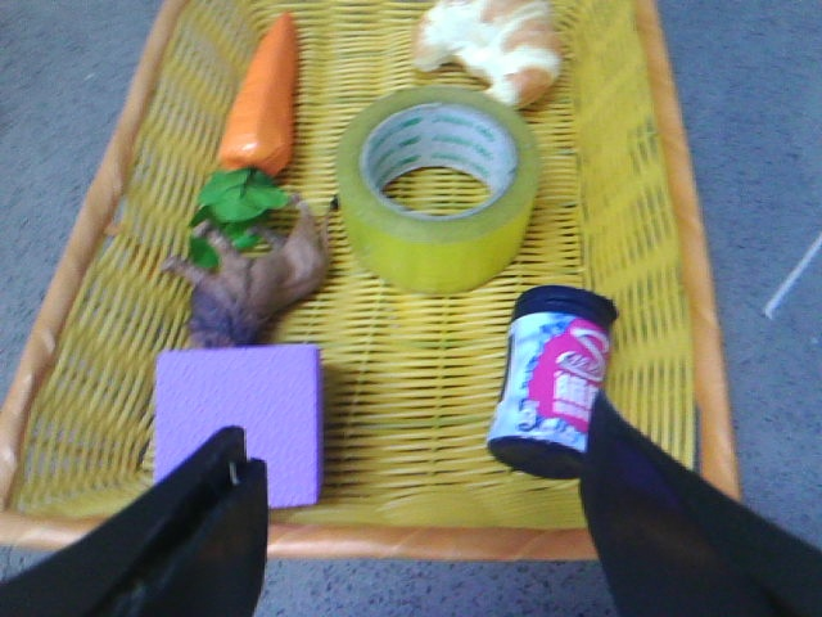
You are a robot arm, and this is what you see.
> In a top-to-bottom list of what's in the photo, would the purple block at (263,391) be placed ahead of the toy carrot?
No
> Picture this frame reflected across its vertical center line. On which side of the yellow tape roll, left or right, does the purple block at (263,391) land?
Right
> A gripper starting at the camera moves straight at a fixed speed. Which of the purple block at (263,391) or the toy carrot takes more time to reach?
The toy carrot
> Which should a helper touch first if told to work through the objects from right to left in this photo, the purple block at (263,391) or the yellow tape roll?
The yellow tape roll
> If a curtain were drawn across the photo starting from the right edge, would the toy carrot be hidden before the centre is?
No
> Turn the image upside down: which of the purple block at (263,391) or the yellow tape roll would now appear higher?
The purple block
